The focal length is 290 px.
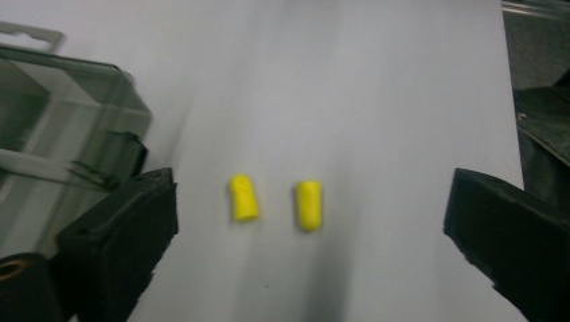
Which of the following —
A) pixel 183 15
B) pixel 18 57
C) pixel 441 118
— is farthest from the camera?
pixel 183 15

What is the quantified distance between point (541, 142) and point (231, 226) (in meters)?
0.277

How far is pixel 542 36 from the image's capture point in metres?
1.125

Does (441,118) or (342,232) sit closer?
(342,232)

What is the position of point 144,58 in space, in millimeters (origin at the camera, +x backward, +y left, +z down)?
(-187, 91, -67)

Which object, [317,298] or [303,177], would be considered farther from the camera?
[303,177]

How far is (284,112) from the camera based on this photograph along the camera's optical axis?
176 mm

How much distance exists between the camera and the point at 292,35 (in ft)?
0.645

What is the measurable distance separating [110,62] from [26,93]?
0.049 m

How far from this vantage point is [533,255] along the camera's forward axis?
0.212 feet

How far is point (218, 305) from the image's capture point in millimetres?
139

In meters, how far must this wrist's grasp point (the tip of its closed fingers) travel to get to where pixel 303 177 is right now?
0.049

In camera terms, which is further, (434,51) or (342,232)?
(434,51)

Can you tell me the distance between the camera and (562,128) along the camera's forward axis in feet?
0.880

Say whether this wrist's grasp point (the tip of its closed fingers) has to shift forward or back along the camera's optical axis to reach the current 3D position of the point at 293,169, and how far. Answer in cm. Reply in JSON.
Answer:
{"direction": "forward", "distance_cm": 5.0}

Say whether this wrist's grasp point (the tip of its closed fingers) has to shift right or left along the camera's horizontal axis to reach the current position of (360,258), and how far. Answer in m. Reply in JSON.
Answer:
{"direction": "right", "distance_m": 0.029}

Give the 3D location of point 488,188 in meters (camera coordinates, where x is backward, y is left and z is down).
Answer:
(-0.075, -0.053, 0.007)

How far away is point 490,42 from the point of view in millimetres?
200

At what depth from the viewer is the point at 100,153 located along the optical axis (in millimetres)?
124

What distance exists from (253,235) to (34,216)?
11.2 centimetres

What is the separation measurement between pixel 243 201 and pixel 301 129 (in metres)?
0.056

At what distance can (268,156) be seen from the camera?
16.6 centimetres

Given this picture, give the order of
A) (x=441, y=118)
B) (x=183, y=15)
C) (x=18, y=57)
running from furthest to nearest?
(x=183, y=15)
(x=441, y=118)
(x=18, y=57)

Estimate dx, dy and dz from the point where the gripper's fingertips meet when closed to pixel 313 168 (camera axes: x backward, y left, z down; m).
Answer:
(-0.051, -0.007, -0.003)

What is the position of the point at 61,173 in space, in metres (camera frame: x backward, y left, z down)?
(-0.130, 0.101, 0.006)

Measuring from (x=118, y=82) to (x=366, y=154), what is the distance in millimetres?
131

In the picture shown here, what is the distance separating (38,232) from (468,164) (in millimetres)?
234
